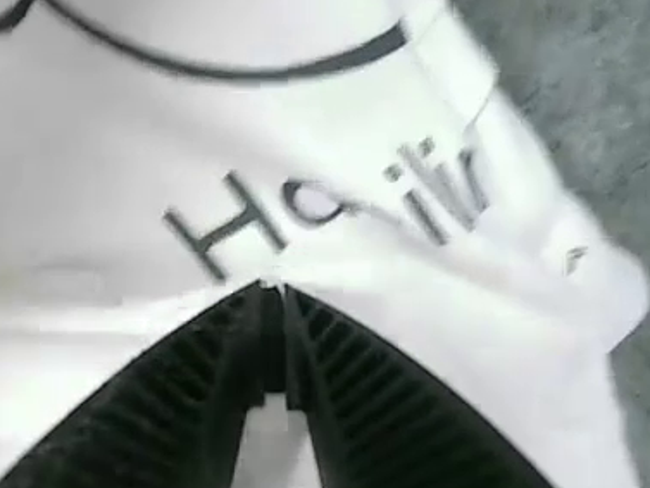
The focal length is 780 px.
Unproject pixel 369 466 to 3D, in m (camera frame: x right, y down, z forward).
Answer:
(0.005, 0.026, 0.094)

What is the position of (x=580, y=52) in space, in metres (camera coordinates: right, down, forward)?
(0.055, -0.041, 0.165)

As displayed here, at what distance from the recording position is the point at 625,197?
0.577 ft

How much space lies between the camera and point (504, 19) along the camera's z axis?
0.534 feet

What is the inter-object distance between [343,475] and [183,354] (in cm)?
3.4

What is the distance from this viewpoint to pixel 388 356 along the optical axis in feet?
0.38

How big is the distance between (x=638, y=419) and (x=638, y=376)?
12 mm

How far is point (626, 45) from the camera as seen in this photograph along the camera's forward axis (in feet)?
0.54

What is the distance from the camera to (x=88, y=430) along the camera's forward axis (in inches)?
3.87

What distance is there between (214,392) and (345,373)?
0.02 m

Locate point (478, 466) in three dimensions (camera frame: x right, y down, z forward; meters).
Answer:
(0.018, 0.026, 0.093)

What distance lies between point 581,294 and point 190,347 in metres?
0.08

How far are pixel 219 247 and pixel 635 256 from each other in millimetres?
97

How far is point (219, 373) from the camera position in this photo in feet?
0.36

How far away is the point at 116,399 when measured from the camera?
104 millimetres

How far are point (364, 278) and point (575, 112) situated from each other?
0.06 m

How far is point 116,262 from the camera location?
14.9 cm

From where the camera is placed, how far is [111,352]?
15.3cm
